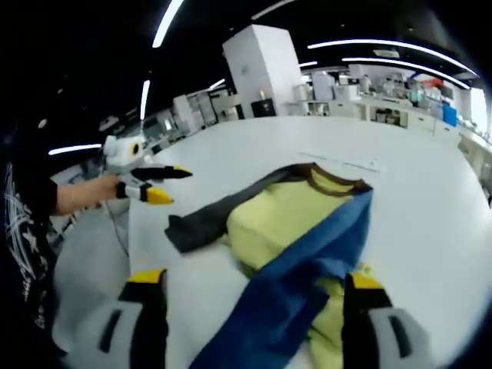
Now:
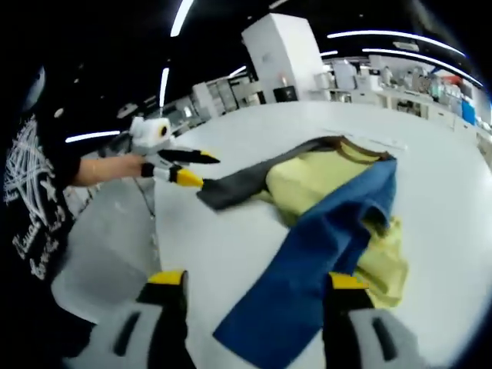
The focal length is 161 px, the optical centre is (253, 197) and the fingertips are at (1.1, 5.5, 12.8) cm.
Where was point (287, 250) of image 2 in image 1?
[246, 305]
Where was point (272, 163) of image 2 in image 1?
[236, 201]
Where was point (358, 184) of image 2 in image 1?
[323, 231]
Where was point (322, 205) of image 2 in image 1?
[278, 263]
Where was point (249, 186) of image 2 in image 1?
[213, 227]
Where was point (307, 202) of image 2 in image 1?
[265, 255]
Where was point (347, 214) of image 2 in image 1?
[304, 273]
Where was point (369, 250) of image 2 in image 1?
[326, 311]
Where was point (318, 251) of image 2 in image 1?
[272, 313]
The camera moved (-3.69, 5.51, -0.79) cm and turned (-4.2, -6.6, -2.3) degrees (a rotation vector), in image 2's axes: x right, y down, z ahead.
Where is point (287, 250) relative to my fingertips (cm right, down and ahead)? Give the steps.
In image 1: (246, 305)
Lens distortion: too large to triangulate
Depth ≈ 16.6 cm
Right of the camera ≈ 3.8 cm
Down from the camera ≈ 5.9 cm
Offset = (right, down, depth) - fingertips = (3.8, 5.9, 16.6) - (1.1, 5.5, 12.8) = (2.7, 0.4, 3.8) cm
If I closed now, would that point be between the fingertips? no
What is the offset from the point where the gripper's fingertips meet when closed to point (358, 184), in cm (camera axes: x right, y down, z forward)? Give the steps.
In image 1: (323, 231)
Lens distortion: too large to triangulate
Depth ≈ 18.7 cm
Right of the camera ≈ 14.5 cm
Down from the camera ≈ -1.8 cm
Offset = (right, down, depth) - fingertips = (14.5, -1.8, 18.7) - (1.1, 5.5, 12.8) = (13.4, -7.3, 5.9) cm
If I closed now, would that point be between the fingertips? no
